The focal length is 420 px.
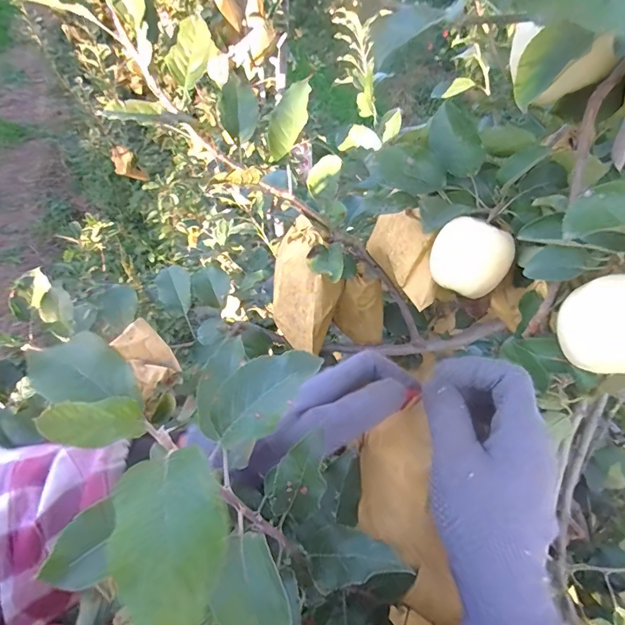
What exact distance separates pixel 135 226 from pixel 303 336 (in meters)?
2.55

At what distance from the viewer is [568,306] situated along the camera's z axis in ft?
0.93

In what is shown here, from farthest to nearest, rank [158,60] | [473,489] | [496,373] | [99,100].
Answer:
[99,100]
[158,60]
[496,373]
[473,489]

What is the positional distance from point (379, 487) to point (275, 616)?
0.13 meters

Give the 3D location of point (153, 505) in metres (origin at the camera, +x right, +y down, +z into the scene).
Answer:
(-0.046, 0.056, 0.123)

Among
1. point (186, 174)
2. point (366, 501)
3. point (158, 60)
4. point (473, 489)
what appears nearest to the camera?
point (473, 489)

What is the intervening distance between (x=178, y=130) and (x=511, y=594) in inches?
46.40

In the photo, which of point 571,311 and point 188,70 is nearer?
point 571,311

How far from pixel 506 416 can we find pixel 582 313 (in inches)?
4.07

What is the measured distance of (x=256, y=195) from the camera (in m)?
0.74

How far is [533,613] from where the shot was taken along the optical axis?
0.18 metres

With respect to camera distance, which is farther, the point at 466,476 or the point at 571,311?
the point at 571,311

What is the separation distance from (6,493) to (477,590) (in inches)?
10.08

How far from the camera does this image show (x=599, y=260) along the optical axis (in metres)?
0.28

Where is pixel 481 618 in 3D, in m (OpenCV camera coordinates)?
(0.077, 0.140, 0.194)

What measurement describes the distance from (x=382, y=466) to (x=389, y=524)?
3.6 centimetres

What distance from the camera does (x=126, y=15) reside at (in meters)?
0.39

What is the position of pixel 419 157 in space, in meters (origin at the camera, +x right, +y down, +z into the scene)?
(0.088, -0.128, 0.349)

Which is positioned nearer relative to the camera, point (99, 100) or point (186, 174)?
point (186, 174)

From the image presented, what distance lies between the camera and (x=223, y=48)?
128.0 centimetres

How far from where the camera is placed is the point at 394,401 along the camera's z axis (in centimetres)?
25.8

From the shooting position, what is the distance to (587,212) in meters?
0.22

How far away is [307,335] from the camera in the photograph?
43.9 cm
